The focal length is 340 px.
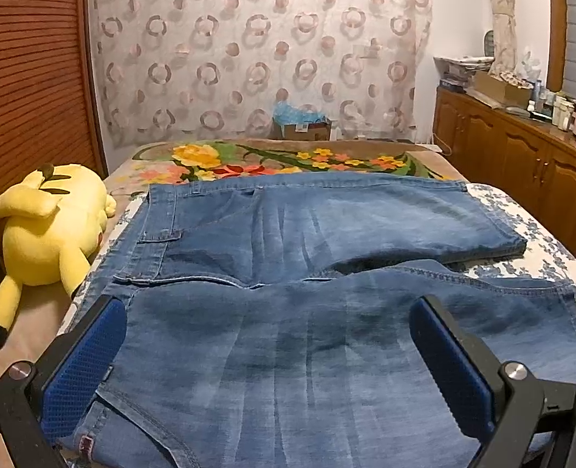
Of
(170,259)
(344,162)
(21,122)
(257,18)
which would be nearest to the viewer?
(170,259)

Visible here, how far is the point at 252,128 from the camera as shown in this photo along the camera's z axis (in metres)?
2.105

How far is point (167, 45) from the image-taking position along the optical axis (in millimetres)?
1762

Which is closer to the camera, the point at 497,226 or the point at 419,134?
the point at 497,226

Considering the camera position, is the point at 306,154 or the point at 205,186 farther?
the point at 306,154

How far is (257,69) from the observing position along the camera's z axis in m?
1.923

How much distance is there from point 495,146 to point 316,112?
44.68 inches

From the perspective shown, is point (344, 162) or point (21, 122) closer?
point (21, 122)

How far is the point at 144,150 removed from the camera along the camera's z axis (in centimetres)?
134.9

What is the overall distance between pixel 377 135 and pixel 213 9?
1.345 m

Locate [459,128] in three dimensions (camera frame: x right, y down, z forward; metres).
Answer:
(1.102, -0.640, 1.885)

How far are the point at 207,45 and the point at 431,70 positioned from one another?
1.511m

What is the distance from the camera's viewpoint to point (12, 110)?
2.050 feet

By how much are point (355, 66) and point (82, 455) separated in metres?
2.245

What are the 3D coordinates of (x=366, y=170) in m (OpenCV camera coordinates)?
(0.316, -0.249, 1.328)

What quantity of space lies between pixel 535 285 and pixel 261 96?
78.59 inches

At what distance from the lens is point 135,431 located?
18.8 centimetres

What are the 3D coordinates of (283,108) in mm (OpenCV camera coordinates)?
(-21, -790, 2046)

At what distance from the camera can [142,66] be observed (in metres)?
1.804

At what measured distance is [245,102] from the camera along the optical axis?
2.018 m

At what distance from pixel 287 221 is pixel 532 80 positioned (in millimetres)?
2012

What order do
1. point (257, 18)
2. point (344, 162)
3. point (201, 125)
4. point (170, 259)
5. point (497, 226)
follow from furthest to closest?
1. point (201, 125)
2. point (257, 18)
3. point (344, 162)
4. point (497, 226)
5. point (170, 259)

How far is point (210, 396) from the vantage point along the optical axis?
217 millimetres
